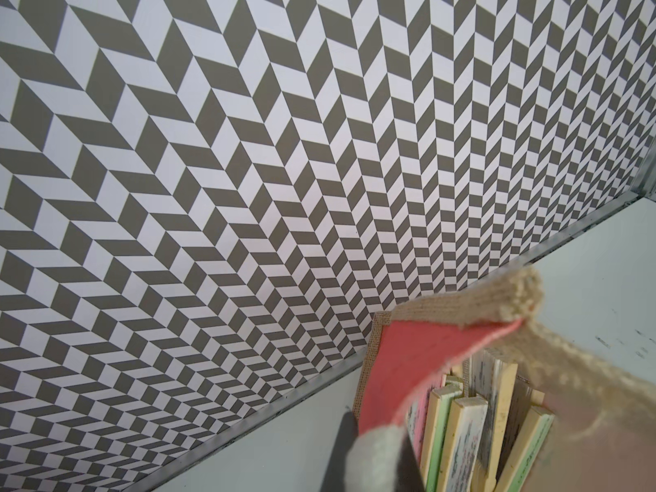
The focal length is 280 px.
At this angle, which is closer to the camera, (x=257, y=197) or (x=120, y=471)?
(x=257, y=197)

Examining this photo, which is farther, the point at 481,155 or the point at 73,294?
the point at 481,155

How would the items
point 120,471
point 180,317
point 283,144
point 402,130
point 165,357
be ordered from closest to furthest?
1. point 283,144
2. point 402,130
3. point 180,317
4. point 165,357
5. point 120,471

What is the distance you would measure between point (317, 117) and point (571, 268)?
0.527 metres

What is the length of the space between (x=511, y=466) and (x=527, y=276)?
252 mm

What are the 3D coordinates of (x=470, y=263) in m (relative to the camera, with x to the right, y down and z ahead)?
(0.252, 0.030, 0.464)

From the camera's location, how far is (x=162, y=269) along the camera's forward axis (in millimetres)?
275

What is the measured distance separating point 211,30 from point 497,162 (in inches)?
13.56

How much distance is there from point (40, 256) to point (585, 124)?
2.087 ft

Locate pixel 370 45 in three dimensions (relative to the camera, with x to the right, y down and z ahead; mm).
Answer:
(37, -155, 232)

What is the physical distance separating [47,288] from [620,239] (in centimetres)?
82.2

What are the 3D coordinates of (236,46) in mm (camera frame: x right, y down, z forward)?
(-63, -130, 206)

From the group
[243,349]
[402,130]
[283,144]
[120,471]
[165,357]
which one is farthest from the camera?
[120,471]

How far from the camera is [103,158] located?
215mm

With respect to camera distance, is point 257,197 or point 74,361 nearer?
point 257,197

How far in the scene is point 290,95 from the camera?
23.3cm

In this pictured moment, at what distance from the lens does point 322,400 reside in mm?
457

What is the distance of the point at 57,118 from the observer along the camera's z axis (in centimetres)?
19.7

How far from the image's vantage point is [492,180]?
372mm

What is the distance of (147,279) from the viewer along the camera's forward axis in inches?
10.85

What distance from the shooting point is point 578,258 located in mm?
477

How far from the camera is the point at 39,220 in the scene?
0.223 meters

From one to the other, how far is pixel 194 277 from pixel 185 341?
9.1 cm
